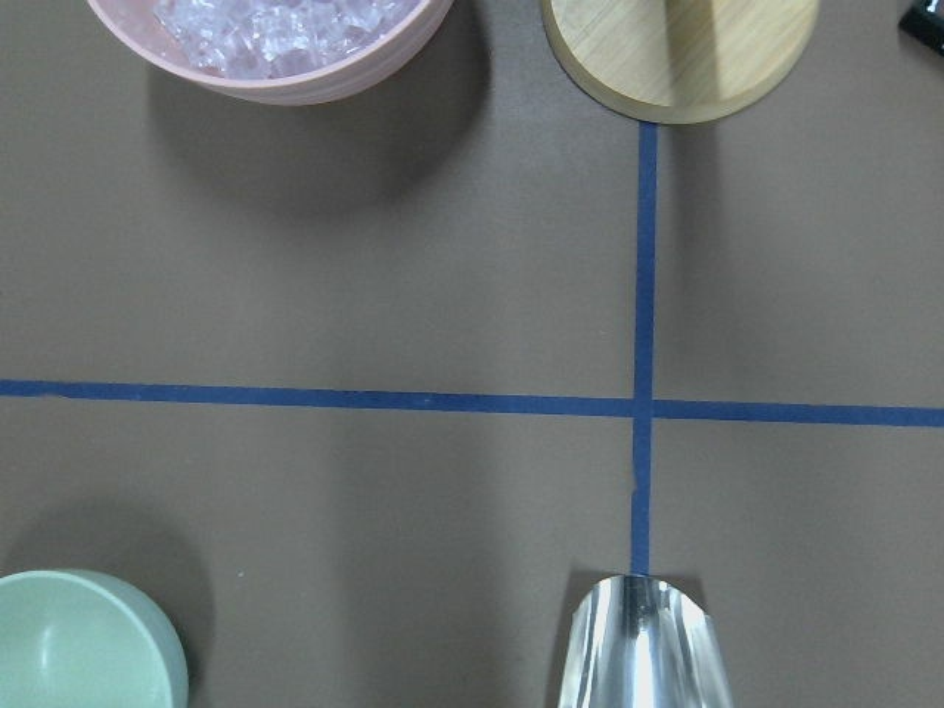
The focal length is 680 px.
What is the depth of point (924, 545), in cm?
35.6
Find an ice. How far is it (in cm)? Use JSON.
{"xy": [227, 37], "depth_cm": 35.4}
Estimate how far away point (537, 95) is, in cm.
38.5
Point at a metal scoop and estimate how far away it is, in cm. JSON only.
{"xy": [643, 649], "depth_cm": 34.8}
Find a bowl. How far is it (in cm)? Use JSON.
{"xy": [86, 640], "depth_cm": 39.6}
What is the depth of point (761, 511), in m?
0.36
